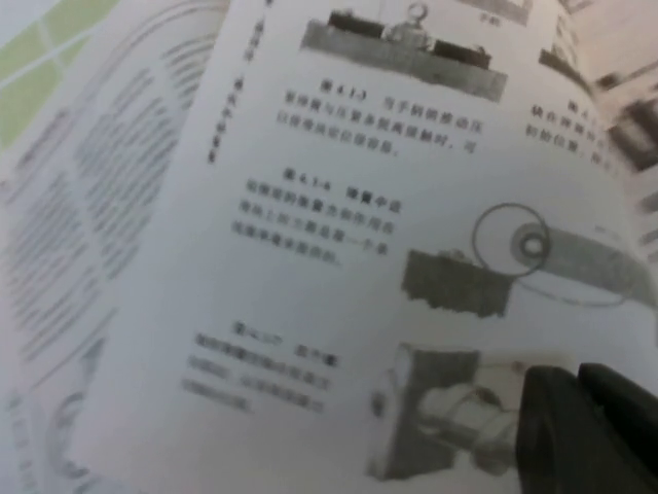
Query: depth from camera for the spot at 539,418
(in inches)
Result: 4 inches
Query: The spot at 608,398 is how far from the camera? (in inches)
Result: 4 inches
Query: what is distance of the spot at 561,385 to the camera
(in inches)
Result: 4 inches
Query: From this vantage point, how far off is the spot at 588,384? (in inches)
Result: 4 inches
